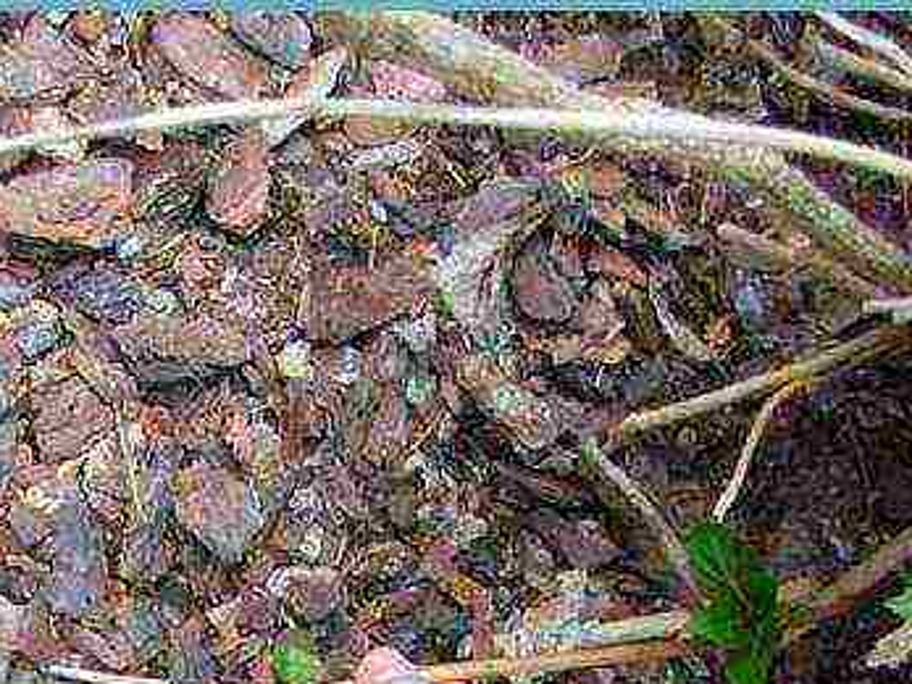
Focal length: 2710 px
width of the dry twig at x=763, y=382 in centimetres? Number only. 0.7
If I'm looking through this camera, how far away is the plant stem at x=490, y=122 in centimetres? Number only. 78.1
